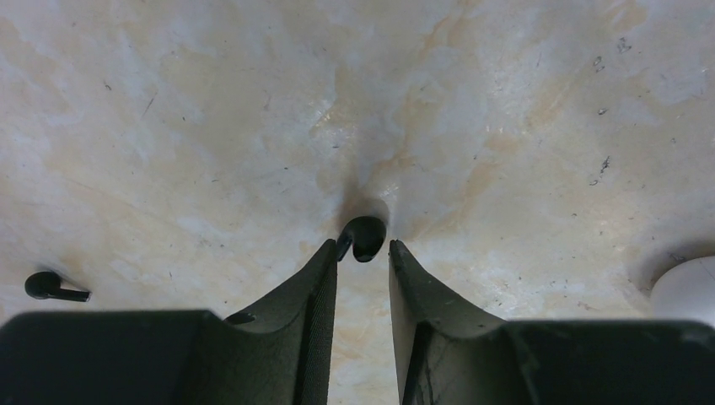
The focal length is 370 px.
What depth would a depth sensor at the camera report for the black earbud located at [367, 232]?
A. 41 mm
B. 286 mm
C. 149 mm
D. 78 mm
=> C
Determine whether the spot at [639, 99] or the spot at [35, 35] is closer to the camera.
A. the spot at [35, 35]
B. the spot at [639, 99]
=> B
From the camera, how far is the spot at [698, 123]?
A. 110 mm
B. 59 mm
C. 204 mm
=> A
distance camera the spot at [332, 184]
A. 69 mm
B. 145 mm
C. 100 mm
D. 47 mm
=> B
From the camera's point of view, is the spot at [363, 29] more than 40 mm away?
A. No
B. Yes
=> B
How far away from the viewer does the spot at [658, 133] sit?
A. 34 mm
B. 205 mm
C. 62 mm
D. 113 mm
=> D
